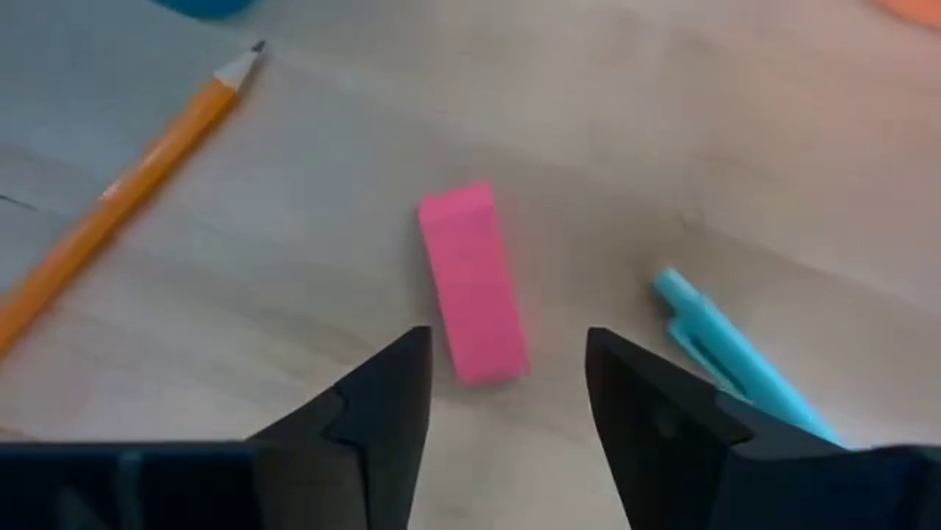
A tray lid slides in from the camera's right side. Which is hidden last: the orange pencil at pixel [121, 199] or the teal pen at pixel [741, 373]? the orange pencil
Using only one horizontal arrow key, which one, left or right, walks a crosshair from the teal pen at pixel [741, 373] onto the orange pencil at pixel [121, 199]? left
